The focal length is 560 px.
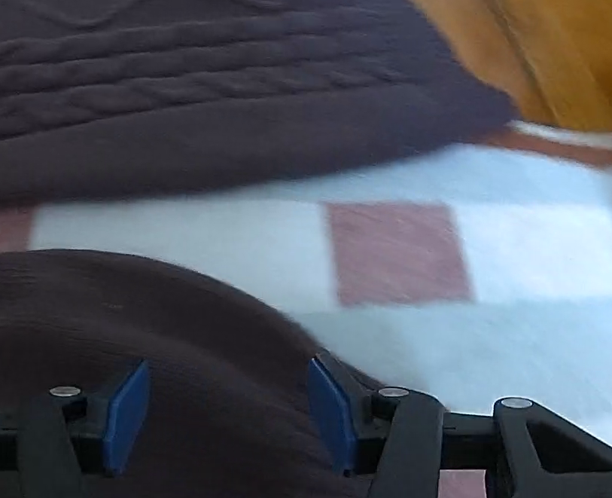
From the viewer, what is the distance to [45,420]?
0.261 ft

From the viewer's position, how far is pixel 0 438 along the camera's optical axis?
78 millimetres

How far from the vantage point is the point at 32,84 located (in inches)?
10.76

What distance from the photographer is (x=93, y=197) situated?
0.247 metres

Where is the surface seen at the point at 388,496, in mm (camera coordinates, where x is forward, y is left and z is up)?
(65, -11, -31)

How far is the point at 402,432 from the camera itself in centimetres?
8.2

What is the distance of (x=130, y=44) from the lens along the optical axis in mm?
300

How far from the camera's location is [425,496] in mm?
65

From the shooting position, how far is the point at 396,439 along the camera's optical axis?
0.080 metres

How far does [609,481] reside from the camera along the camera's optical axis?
6.4 cm
